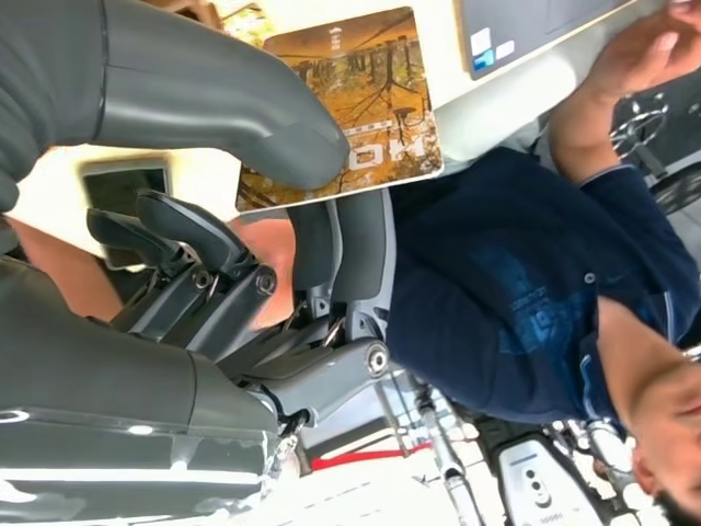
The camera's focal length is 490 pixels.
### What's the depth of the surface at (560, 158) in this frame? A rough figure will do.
Around 0.77 m

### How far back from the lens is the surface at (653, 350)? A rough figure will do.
Around 0.61 m

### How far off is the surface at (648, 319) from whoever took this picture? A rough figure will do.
Around 0.65 m

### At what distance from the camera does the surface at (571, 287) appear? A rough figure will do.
Around 0.67 m

